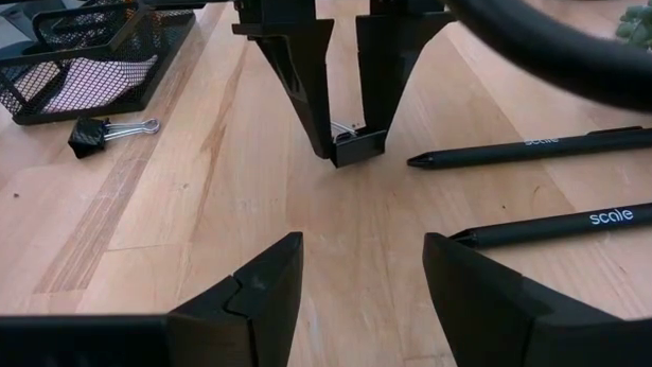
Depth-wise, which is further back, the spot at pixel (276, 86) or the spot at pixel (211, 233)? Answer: The spot at pixel (276, 86).
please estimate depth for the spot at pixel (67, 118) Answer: About 10.7 inches.
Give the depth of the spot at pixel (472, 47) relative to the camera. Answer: About 12.0 inches.
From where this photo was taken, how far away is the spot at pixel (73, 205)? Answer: About 8.0 inches.
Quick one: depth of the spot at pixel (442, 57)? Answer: About 11.5 inches.
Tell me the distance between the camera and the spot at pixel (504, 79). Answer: About 10.3 inches.
